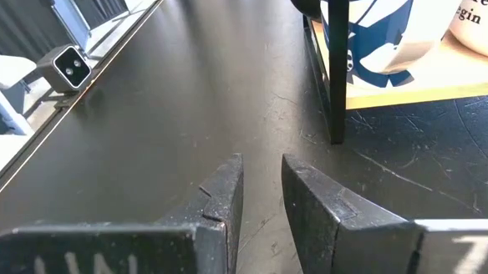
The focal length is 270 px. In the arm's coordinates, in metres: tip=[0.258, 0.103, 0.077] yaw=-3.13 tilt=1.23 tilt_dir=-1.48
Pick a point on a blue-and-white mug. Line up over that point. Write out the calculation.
Blue-and-white mug: pixel (404, 3)
Going straight down, the gripper lands at: (291, 257)
Offset right in the picture ≈ 0.082 m
Offset up in the picture ≈ 0.078 m
Picture right, in the arm's axes = (cos(yaw), sin(yaw)) = (cos(-3.13), sin(-3.13)) = (-1.000, -0.012)
Picture up, in the arm's axes = (-sin(yaw), cos(yaw)) = (0.012, -1.000)
Move = offset right × picture right + offset up × picture up = 0.082 × (-1.000, -0.012) + 0.078 × (0.012, -1.000) = (-0.081, -0.079) m
Target = tip + move = (0.258, 0.103) + (-0.081, -0.079) = (0.177, 0.024) m
Distance to move = √((-0.081)² + (-0.079)²) = 0.113 m
Lined up before the move (within 0.02 m)? 0.113 ≥ 0.02, so no
